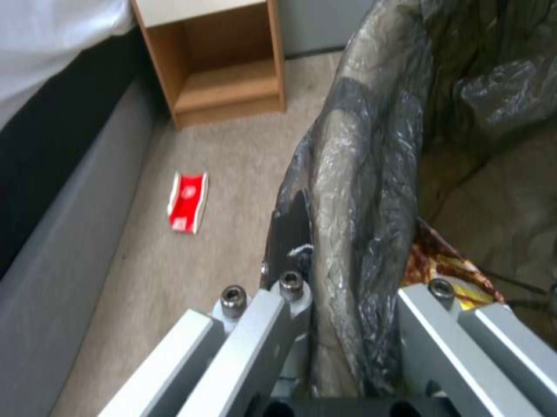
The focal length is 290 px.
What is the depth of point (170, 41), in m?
0.976
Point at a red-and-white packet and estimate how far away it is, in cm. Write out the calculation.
Pixel: (186, 204)
Endpoints: (181, 232), (191, 176)
Apparent size = sqrt((191 - 181)^2 + (232 - 176)^2) = 57 px
Physical size: about 14.8 cm
Distance from the camera = focal length * physical size / apparent size = 290 * 14.8 / 57 = 75.3 cm
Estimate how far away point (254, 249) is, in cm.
66.8
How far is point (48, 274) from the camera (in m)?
0.527
